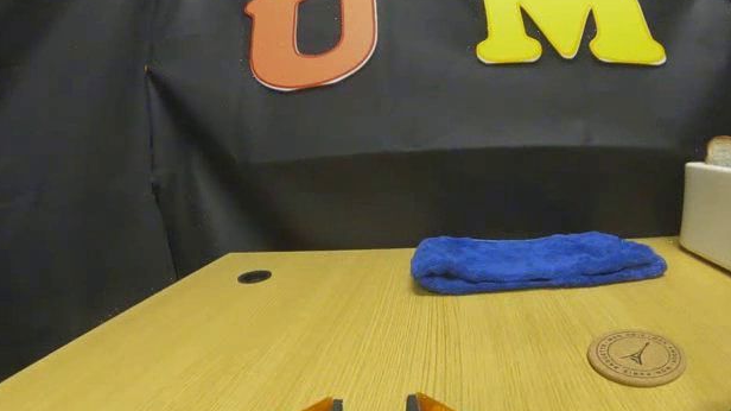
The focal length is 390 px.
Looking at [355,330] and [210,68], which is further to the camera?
[210,68]

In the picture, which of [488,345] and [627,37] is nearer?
[488,345]

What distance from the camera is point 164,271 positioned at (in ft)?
2.558

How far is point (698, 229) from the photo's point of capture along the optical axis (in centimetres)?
39.4

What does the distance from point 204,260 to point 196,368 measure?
0.553m

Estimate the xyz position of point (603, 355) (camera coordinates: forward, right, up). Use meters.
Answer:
(0.234, 0.190, -0.129)

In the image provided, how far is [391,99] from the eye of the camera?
0.616 metres

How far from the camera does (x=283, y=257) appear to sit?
2.265 feet

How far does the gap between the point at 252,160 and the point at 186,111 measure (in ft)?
0.729

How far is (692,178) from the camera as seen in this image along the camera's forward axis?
0.406 m

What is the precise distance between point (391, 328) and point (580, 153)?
423 mm

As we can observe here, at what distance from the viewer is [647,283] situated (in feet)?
1.177

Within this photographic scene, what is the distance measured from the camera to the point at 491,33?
54.8cm

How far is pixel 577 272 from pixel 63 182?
0.924 m

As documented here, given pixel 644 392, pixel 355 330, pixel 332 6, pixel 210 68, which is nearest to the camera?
pixel 644 392

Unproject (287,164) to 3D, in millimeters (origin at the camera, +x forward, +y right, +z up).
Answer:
(681, -142, 87)

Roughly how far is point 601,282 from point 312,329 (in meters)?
0.340

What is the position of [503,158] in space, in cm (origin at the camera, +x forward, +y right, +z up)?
(56.2, 21.5, 8.7)

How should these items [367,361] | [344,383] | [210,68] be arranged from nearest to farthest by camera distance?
[344,383]
[367,361]
[210,68]

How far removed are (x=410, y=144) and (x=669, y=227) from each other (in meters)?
0.485

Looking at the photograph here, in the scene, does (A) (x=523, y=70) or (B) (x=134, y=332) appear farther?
(A) (x=523, y=70)

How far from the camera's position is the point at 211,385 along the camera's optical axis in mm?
260

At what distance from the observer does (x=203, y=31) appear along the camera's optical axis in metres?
0.719
